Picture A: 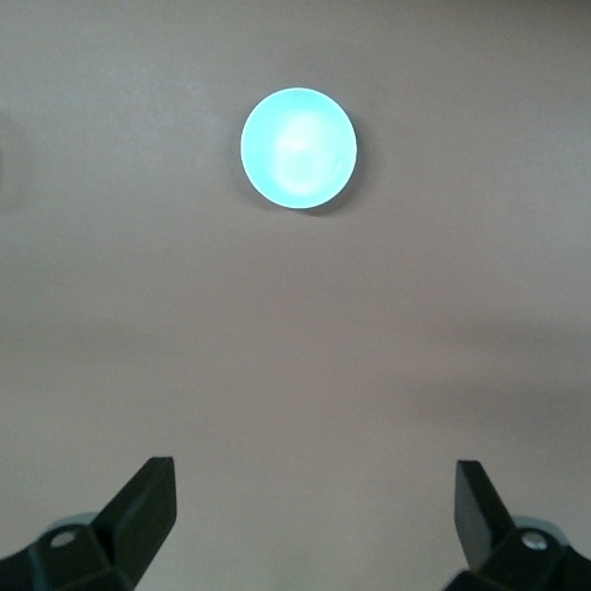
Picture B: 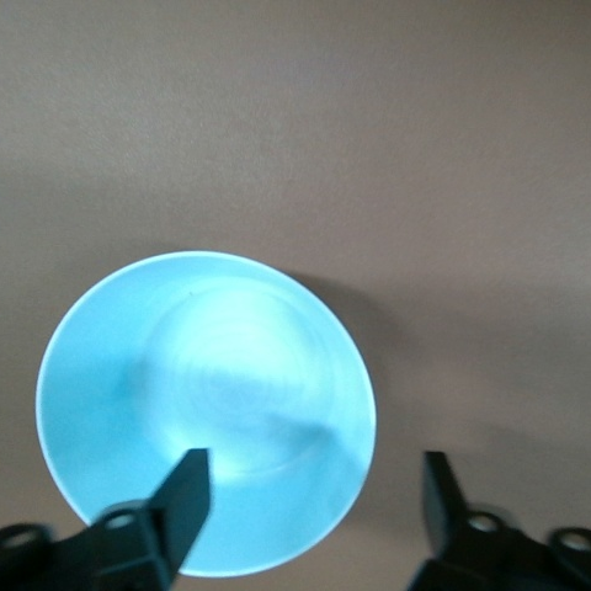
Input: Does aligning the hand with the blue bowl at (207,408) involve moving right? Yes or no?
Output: No.
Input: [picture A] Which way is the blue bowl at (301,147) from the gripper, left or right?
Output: Left.
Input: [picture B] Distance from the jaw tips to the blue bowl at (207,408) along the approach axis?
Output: Around 0.046 m forward.
